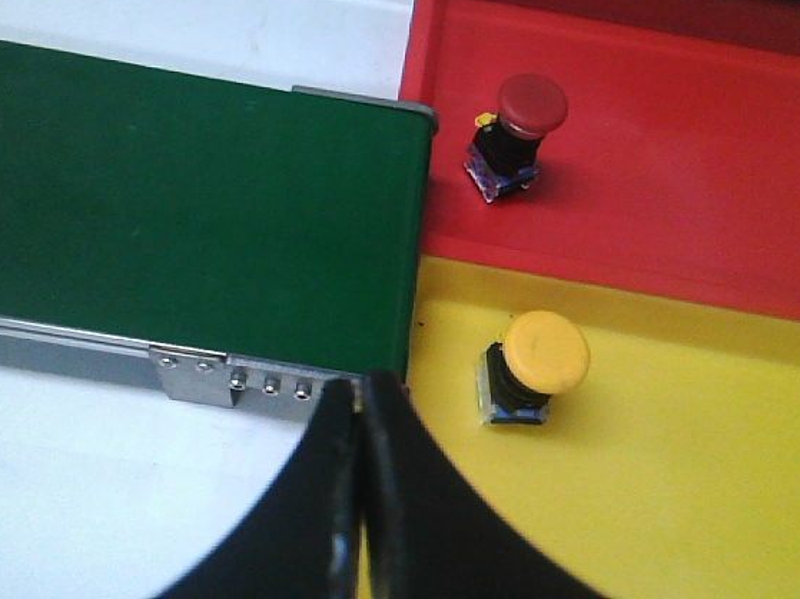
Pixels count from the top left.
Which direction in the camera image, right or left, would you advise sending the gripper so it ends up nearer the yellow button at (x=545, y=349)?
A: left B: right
B: right
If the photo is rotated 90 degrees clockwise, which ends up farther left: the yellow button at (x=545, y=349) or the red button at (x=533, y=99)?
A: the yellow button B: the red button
A: the yellow button
